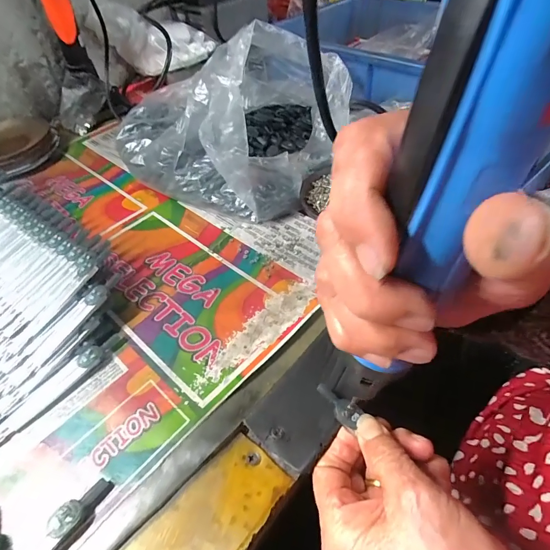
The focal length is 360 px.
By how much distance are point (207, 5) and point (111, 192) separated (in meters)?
0.401

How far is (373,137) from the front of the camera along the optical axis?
0.105m

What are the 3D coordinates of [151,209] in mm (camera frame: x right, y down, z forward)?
(-140, -74, 410)

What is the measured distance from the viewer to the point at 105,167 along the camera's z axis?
482 millimetres

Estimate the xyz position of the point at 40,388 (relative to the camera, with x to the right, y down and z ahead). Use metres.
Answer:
(-0.169, 0.082, 0.262)

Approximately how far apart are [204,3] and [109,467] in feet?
2.279

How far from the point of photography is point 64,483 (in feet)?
0.727

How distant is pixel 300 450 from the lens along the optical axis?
22.1cm

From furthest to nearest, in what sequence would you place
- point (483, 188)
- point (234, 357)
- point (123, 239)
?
point (123, 239), point (234, 357), point (483, 188)

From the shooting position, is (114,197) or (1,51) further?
(1,51)

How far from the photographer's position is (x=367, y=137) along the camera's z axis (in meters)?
0.105

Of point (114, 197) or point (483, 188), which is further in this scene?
point (114, 197)

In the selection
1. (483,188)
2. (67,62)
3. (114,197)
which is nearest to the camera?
(483,188)

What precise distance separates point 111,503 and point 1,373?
5.19 inches

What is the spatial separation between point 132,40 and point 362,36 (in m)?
0.471

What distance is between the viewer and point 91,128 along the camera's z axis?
54.7cm

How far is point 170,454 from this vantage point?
0.228m

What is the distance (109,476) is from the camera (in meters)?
0.222

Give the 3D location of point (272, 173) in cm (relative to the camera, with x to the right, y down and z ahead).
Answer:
(-0.3, -9.8, 34.9)

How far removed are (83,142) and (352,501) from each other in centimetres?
55.8

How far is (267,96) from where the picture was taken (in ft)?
1.592

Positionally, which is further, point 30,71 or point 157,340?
point 30,71

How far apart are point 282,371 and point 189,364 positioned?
71 millimetres
